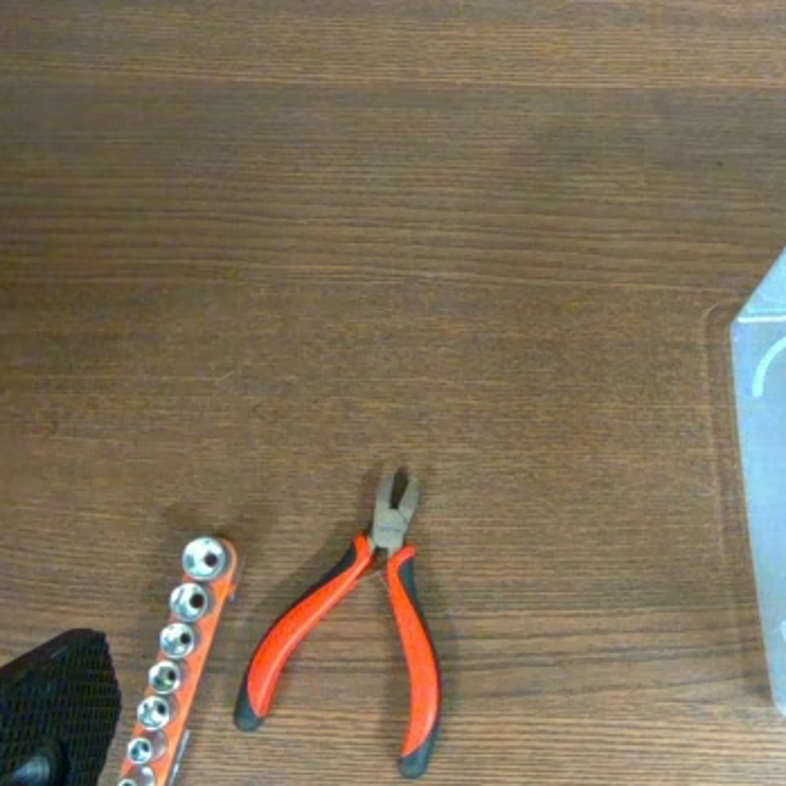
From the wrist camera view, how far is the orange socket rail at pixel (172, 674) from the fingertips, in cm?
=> 21.1
